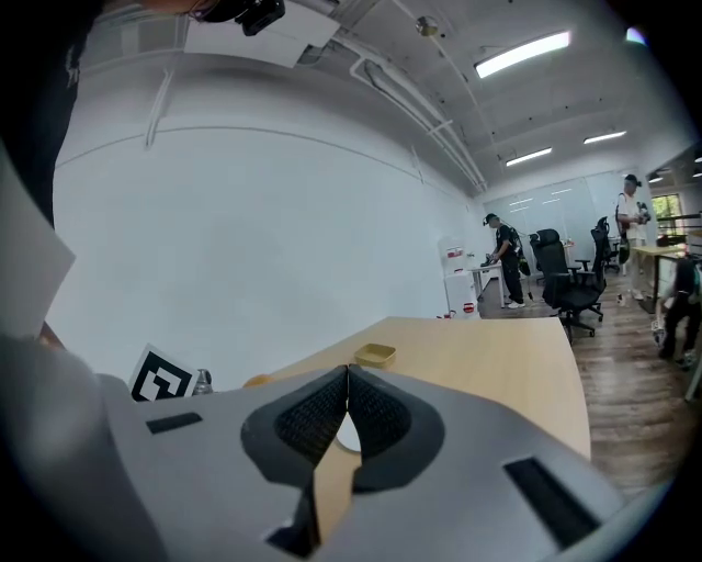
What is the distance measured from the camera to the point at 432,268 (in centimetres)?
166.3

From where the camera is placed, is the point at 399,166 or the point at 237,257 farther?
the point at 399,166

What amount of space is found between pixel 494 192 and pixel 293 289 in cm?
519.5

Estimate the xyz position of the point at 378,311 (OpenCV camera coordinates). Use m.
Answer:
(0.190, 0.200, 1.113)

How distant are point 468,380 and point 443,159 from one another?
153.05 inches

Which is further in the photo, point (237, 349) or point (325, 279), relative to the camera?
point (325, 279)

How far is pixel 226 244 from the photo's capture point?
0.609m

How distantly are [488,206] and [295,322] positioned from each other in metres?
5.208

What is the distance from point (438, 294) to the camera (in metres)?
1.683

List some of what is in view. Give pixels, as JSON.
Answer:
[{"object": "plate", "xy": [346, 437]}]

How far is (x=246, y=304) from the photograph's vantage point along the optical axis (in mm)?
642

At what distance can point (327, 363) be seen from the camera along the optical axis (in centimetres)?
67.1

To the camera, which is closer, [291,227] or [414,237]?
[291,227]

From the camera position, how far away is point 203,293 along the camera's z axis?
0.539 metres

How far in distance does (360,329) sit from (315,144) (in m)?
1.270

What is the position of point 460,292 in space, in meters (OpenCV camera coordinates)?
(1.226, 0.120, 1.669)

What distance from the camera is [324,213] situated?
3.029 feet

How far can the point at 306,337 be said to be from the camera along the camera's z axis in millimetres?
792
